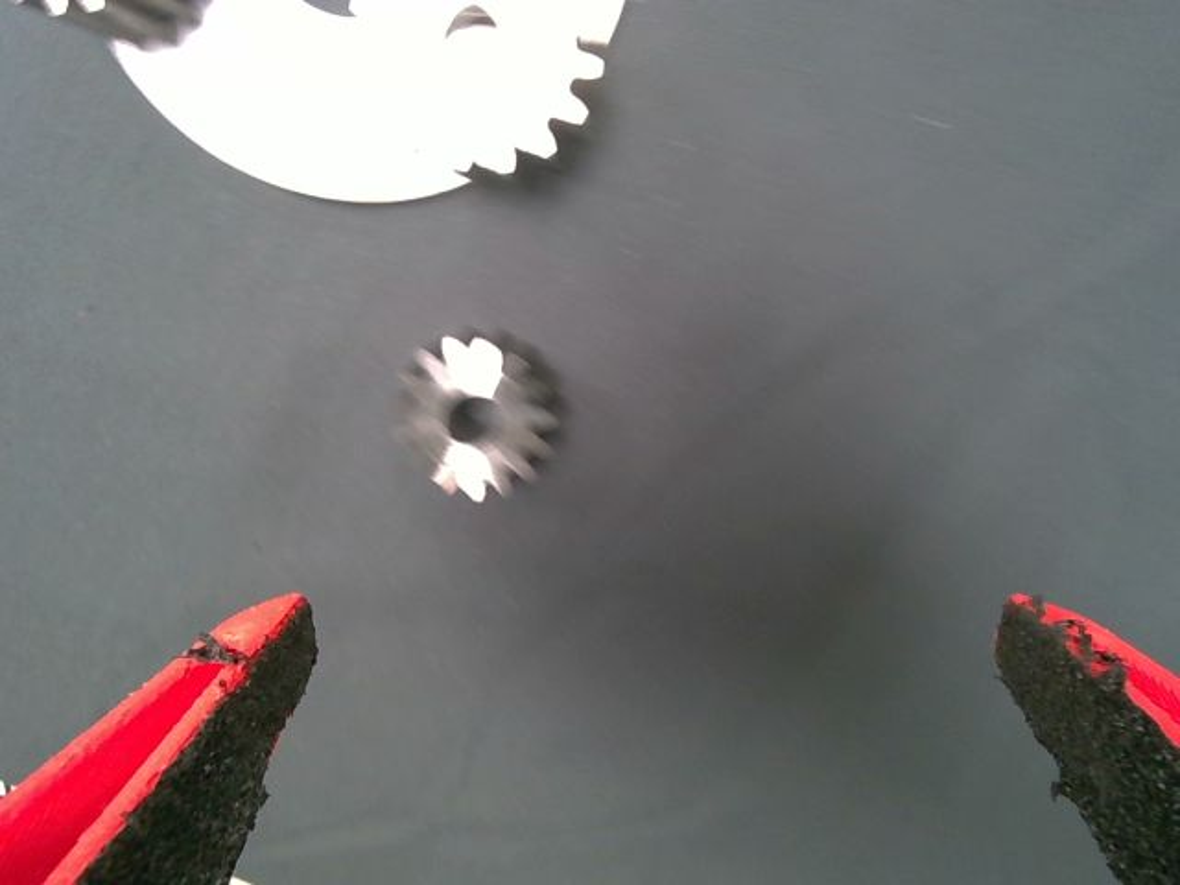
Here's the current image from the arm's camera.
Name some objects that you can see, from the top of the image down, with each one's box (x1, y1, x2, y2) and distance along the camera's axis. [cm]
white gear plate: [112, 0, 625, 203], 17.3 cm
small metal gear: [402, 336, 559, 502], 18.8 cm

